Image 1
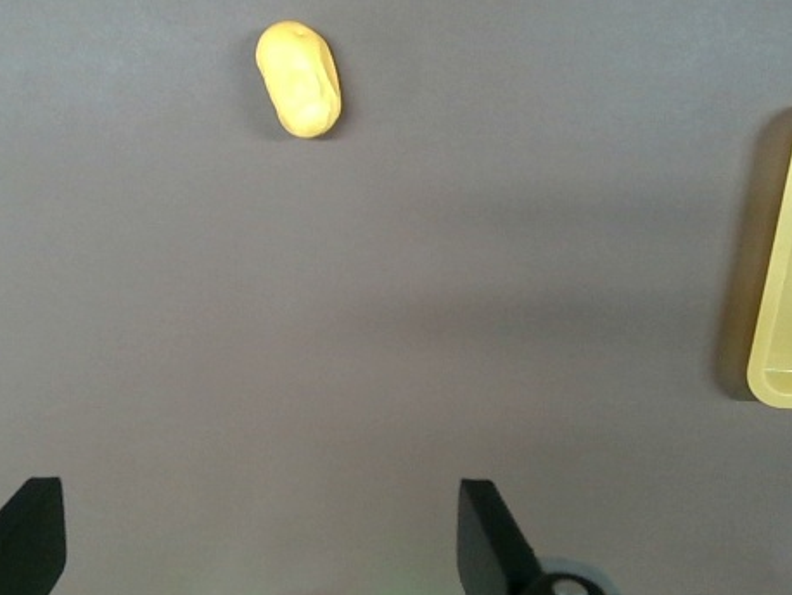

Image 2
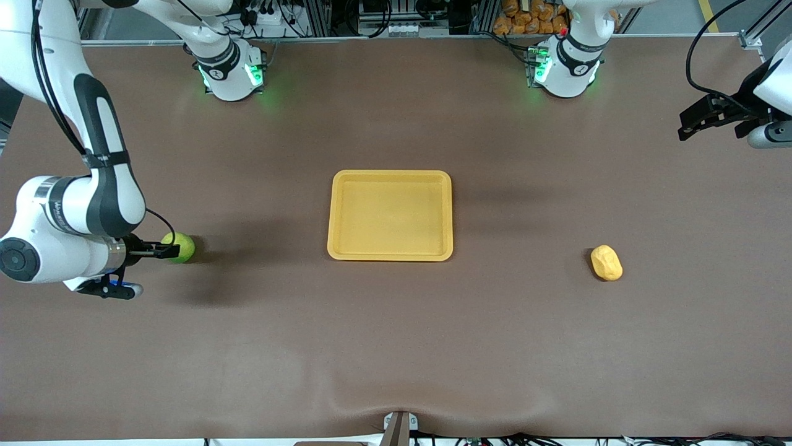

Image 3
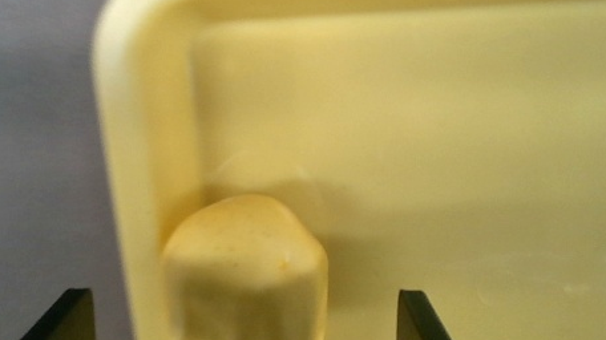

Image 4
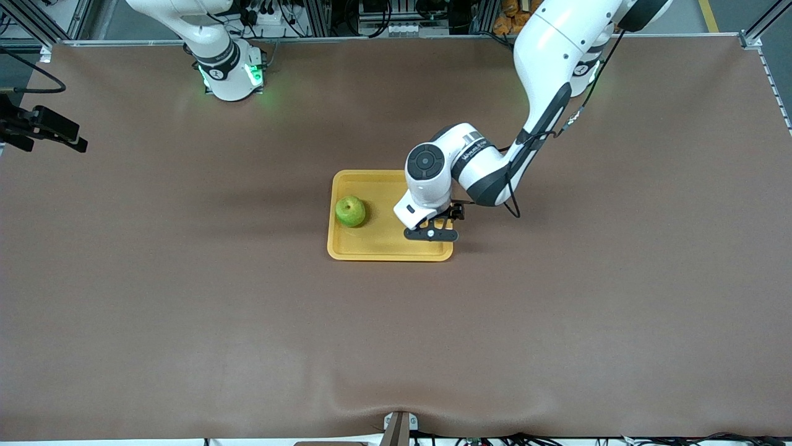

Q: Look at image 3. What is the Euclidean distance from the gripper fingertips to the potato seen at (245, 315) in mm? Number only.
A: 16
